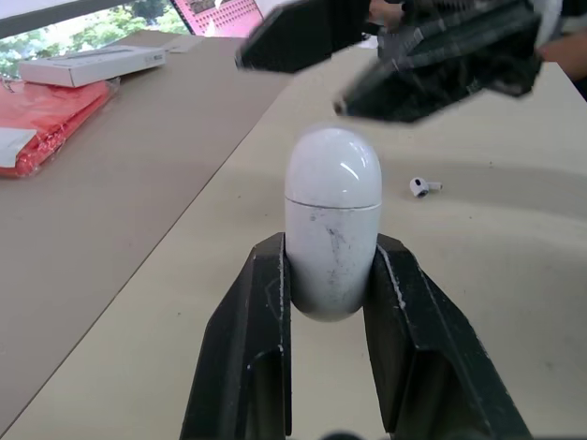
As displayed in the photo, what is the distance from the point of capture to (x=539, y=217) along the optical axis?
261mm

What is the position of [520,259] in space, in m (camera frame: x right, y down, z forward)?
(0.144, 0.025, 0.230)

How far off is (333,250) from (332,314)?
0.050 feet

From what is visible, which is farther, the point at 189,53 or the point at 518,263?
the point at 189,53

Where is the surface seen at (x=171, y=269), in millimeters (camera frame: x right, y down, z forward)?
(-79, 32, 239)

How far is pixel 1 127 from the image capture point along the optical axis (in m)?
0.360

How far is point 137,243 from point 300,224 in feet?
0.706

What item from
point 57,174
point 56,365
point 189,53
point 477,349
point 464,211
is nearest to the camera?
point 477,349

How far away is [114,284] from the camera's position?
0.232 metres

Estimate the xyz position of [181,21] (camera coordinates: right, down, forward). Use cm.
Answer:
(-28.0, -49.7, 91.2)

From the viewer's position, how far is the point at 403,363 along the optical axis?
0.062 meters

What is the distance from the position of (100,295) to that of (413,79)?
212 mm

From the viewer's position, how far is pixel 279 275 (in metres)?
0.074

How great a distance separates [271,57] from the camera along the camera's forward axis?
0.514 feet

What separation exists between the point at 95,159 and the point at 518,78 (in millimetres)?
352

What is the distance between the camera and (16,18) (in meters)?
0.690

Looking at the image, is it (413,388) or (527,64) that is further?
(527,64)

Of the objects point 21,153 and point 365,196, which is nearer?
point 365,196

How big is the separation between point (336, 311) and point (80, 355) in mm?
176

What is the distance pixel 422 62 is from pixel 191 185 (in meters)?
0.238

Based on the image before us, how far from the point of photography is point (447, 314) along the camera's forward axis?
2.59 inches

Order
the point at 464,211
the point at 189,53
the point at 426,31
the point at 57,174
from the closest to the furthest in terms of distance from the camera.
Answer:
the point at 426,31 → the point at 464,211 → the point at 57,174 → the point at 189,53

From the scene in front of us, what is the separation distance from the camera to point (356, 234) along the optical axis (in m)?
0.076
